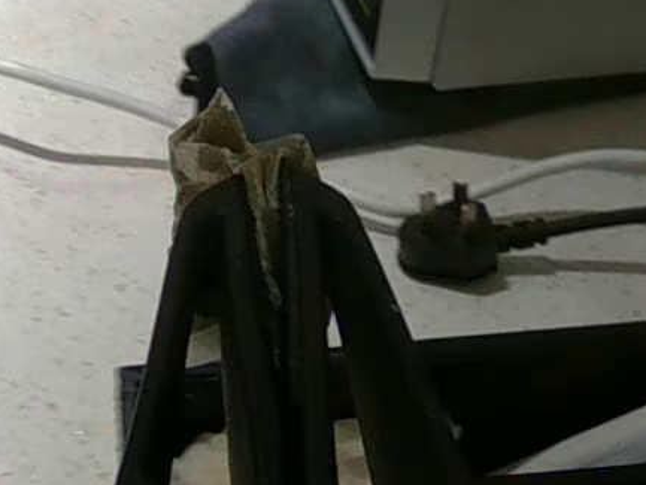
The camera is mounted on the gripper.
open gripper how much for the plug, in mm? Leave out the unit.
38

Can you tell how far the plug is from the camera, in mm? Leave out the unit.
371

